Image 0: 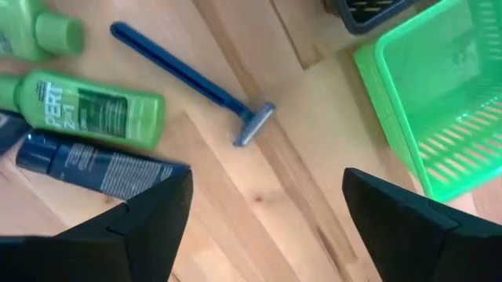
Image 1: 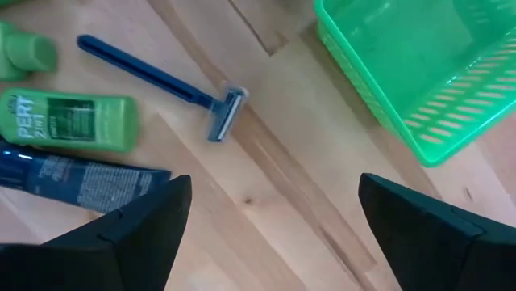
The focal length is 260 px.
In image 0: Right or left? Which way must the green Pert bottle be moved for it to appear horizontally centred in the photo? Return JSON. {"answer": "right"}
